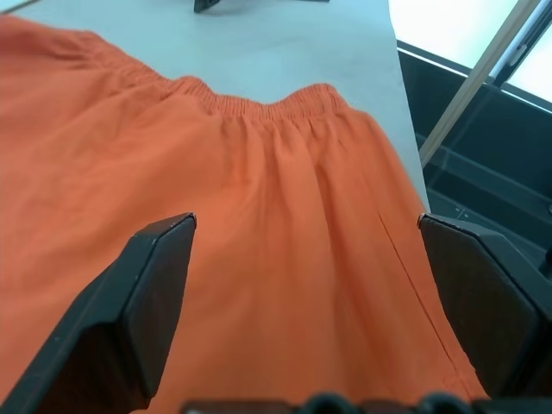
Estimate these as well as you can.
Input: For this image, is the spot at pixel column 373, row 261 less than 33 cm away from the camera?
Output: Yep.
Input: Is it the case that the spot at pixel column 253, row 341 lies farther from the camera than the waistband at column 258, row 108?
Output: Nope.
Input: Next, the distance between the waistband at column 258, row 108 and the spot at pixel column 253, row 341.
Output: ~17.4 cm.
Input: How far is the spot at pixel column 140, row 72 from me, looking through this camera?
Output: ~25.0 cm.
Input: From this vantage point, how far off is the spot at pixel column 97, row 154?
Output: ~18.7 cm.
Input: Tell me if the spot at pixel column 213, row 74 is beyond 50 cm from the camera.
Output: Nope.
